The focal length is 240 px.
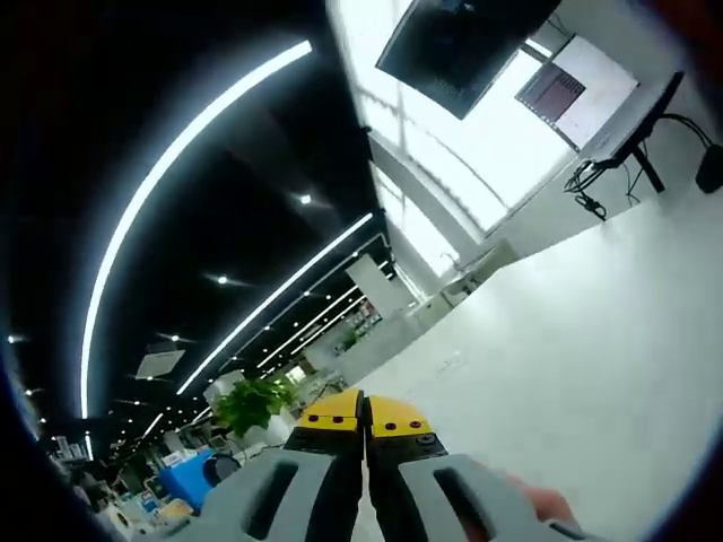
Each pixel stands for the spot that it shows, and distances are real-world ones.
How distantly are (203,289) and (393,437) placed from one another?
145.77 inches

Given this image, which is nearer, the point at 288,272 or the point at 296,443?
the point at 296,443

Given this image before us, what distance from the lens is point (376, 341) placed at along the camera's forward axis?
3.895ft

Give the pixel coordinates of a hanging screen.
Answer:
(463,45)

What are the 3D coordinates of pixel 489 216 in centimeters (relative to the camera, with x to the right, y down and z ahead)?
(92.4, -51.2, 173.9)

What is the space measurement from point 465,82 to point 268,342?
5847 mm

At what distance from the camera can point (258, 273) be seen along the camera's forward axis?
3.451m

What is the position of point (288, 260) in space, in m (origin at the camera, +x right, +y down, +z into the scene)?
(-1.424, -0.316, 3.756)

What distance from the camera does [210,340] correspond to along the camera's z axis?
371.1cm

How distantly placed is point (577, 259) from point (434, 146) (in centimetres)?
168.1

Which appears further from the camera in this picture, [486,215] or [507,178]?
[486,215]

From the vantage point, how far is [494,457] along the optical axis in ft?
0.489

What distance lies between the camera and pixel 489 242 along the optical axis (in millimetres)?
1824

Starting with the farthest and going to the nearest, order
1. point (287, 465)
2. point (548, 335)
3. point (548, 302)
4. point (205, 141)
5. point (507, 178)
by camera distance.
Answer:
point (205, 141)
point (507, 178)
point (548, 302)
point (548, 335)
point (287, 465)

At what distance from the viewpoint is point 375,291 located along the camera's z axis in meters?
5.187

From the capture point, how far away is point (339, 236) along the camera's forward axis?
4.120 m

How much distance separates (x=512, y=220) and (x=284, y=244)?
9.945ft

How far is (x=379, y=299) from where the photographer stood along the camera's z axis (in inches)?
202.68
